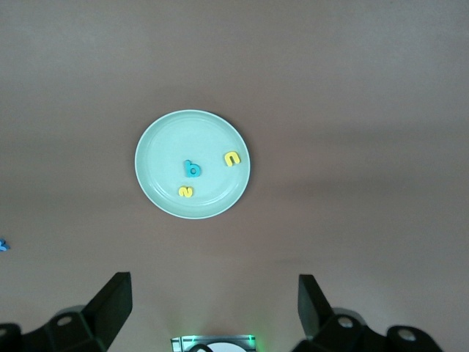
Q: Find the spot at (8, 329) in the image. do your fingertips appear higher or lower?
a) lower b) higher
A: b
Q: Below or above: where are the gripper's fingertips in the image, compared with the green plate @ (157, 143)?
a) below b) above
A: a
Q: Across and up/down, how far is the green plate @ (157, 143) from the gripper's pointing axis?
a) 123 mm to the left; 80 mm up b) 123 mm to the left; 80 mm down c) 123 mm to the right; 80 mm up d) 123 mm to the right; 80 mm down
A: a
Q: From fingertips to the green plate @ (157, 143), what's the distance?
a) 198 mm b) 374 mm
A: b
